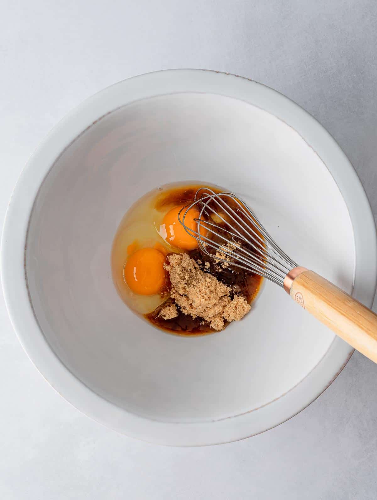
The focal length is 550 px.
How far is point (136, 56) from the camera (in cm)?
45.3
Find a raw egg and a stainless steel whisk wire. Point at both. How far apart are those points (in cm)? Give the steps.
Raw egg: pixel (178, 229), depth ≈ 46.9 cm
Stainless steel whisk wire: pixel (239, 231), depth ≈ 46.9 cm
Difference in the image plane ≈ 5.2 cm
Depth difference = 46.9 − 46.9 = 0.0 cm
Straight-line distance = √(difference in the image plane² + depth difference²) = √(5.2² + 0.0²) = 5.2 cm
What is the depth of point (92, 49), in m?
0.45
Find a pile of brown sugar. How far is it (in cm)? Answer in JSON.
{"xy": [200, 294], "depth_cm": 44.3}
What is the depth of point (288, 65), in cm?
45.0
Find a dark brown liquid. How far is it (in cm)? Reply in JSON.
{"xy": [214, 269], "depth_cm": 46.6}
